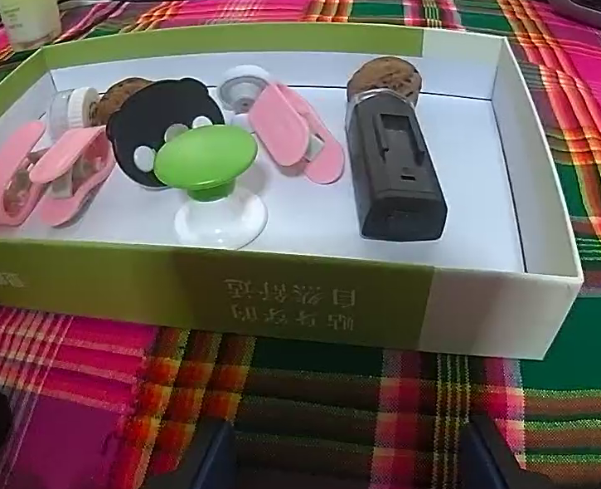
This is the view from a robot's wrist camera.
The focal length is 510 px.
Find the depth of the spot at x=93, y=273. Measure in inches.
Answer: About 5.3 inches from the camera.
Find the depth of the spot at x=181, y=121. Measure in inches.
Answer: About 7.6 inches from the camera.
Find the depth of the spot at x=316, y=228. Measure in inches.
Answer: About 6.9 inches from the camera.
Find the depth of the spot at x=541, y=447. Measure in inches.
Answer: About 4.4 inches from the camera.
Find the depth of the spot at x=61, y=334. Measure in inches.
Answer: About 5.9 inches from the camera.
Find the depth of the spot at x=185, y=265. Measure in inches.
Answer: About 4.9 inches from the camera.
